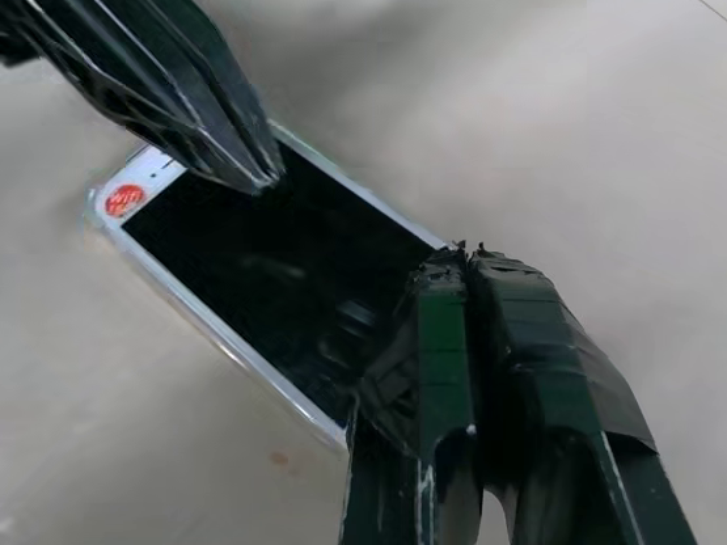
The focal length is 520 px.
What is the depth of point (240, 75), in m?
0.119
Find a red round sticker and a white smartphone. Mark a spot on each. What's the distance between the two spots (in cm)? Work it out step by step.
Red round sticker: at (126, 197), depth ≈ 15.4 cm
White smartphone: at (290, 277), depth ≈ 14.3 cm
Offset across the image ≈ 5.7 cm
Depth offset = 15.4 - 14.3 = 1.1 cm
Straight-line distance = sqrt(offset across the image^2 + depth offset^2) = sqrt(5.7^2 + 1.1^2) = 5.8 cm
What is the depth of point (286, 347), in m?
0.136
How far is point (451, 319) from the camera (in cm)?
7.0
